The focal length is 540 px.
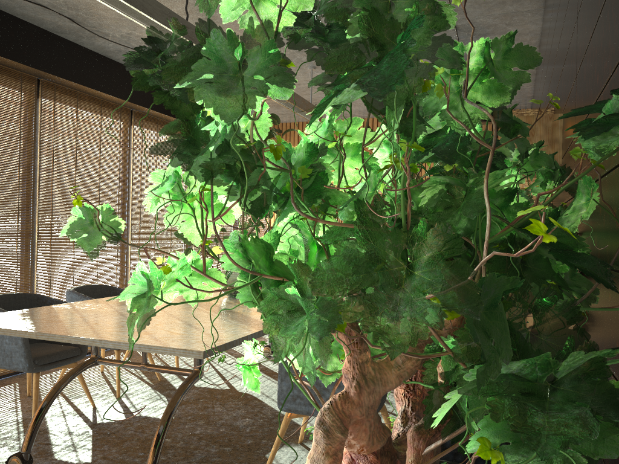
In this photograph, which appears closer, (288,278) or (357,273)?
(357,273)

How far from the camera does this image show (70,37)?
5.58 m

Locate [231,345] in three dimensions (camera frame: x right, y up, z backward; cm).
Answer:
(-41, -60, -281)

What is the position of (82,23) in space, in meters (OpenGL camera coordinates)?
(-2.21, 2.02, -5.21)

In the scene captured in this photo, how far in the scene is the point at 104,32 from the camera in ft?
17.8

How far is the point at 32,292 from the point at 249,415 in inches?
112

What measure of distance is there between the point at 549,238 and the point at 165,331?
2915 mm

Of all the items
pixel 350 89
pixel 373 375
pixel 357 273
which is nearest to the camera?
pixel 357 273

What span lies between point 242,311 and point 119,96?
3.80 meters

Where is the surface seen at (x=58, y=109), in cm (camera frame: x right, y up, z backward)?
(-274, 135, -587)

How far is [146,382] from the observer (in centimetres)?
527

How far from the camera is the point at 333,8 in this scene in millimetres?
567

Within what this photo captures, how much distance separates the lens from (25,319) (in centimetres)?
334

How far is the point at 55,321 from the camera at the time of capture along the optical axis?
330 cm

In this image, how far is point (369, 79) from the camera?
17.8 inches

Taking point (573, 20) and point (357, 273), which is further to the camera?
point (573, 20)

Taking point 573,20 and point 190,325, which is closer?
point 573,20

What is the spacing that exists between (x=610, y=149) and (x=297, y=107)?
550cm

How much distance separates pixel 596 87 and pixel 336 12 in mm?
1165

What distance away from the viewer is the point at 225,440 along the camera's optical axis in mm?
3851

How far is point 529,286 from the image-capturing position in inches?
22.6

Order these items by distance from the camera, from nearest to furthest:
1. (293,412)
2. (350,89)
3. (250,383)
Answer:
(350,89) → (250,383) → (293,412)

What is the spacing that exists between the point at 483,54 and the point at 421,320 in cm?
44
